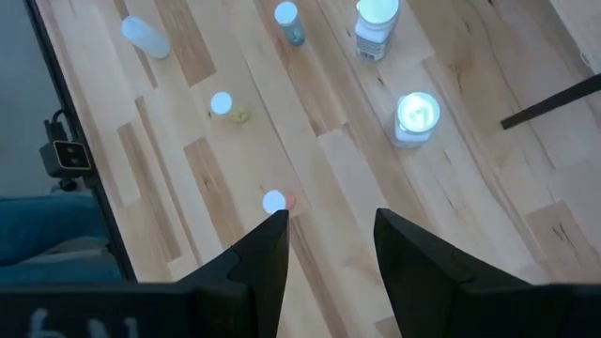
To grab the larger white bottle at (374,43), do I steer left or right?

right

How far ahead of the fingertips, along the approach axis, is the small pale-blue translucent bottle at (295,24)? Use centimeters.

29.7 cm

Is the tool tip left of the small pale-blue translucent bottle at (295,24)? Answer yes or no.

no

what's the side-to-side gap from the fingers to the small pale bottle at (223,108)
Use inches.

left 4.2 in

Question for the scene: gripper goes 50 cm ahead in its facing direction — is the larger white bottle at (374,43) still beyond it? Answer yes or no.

no

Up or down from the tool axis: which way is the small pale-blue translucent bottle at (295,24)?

up

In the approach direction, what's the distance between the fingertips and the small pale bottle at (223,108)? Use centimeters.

26.1 cm

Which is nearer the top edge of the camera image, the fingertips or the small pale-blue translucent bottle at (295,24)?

the small pale-blue translucent bottle at (295,24)

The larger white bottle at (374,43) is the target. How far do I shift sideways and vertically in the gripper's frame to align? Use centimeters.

right 6.5 cm and up 7.1 cm

